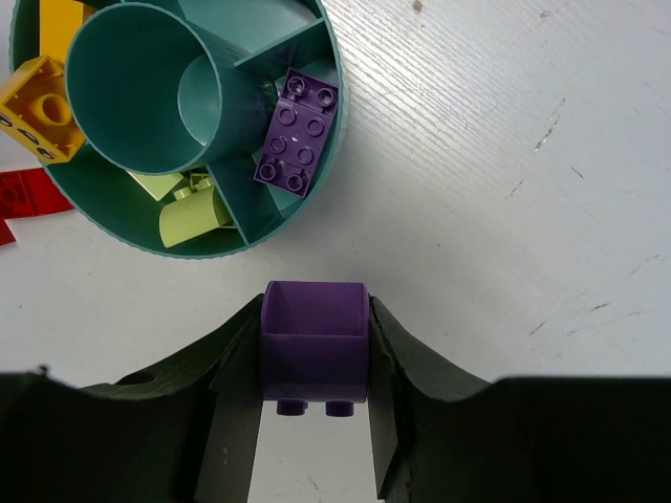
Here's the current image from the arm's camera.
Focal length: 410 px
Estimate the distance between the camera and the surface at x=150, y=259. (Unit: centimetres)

Approx. 31 centimetres.

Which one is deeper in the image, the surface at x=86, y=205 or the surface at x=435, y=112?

The surface at x=435, y=112.

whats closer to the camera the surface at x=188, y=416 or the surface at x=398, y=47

The surface at x=188, y=416.

